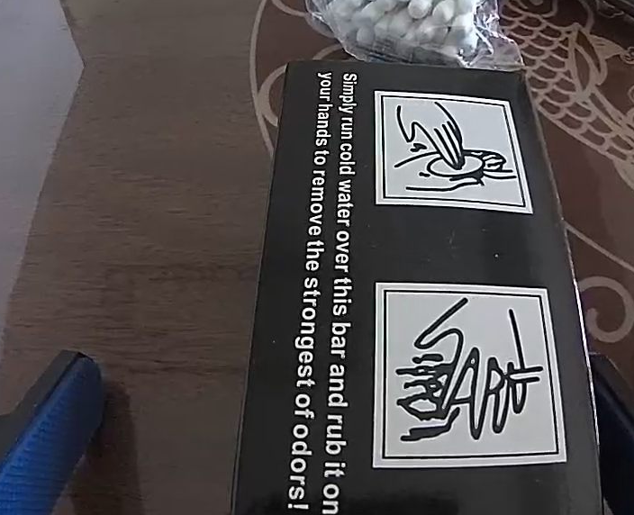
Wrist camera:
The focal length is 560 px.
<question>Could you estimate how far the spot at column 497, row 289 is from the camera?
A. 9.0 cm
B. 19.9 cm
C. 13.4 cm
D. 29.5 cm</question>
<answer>A</answer>
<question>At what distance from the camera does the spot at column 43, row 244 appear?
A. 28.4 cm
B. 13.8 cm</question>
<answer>B</answer>
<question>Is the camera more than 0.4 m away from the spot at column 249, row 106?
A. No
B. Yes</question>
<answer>A</answer>
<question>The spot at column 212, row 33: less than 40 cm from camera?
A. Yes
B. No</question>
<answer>A</answer>
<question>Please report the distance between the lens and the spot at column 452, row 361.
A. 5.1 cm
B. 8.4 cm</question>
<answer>B</answer>
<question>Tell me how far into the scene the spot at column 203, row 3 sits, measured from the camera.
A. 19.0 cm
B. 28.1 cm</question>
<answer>A</answer>
